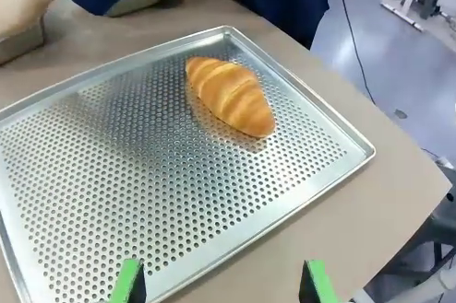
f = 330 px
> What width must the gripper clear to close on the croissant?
7 cm
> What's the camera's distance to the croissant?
36 cm
